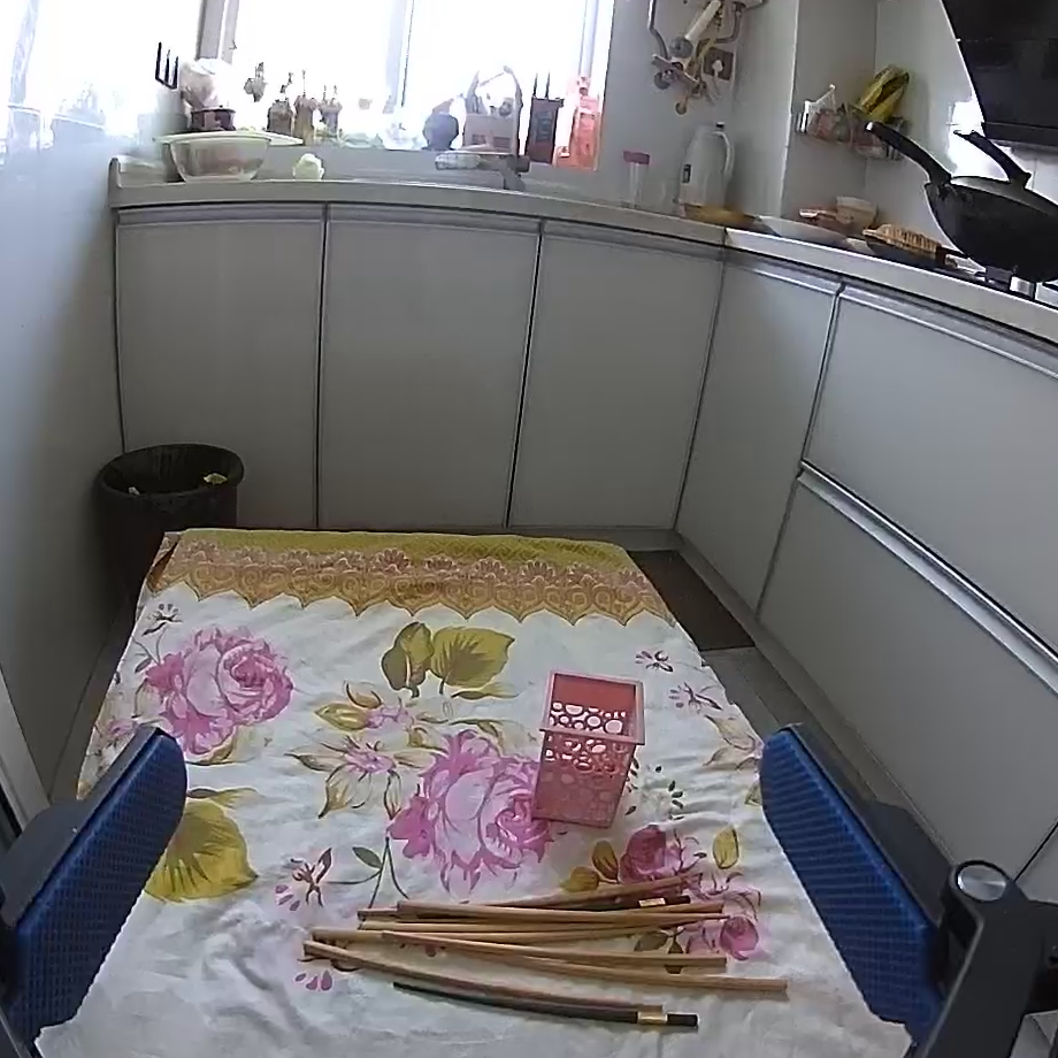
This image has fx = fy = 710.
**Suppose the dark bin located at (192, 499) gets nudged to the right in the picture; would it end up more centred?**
Yes

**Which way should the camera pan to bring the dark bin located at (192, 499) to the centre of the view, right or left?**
Left

